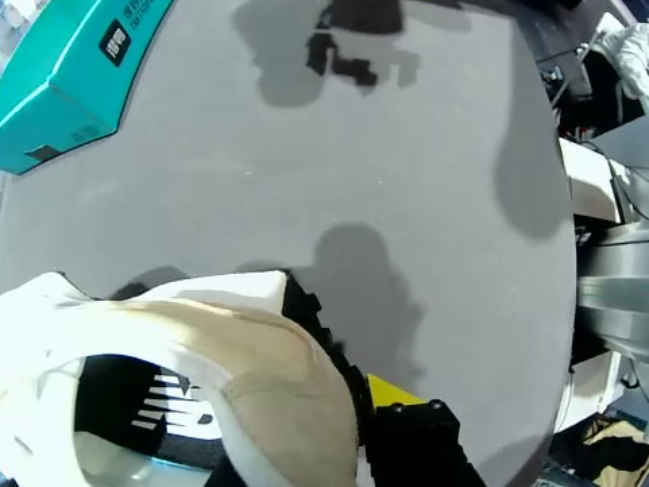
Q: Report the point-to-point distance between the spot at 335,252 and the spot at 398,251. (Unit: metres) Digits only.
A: 0.063
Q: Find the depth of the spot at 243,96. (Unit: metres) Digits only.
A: 0.287
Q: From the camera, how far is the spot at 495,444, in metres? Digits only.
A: 0.253
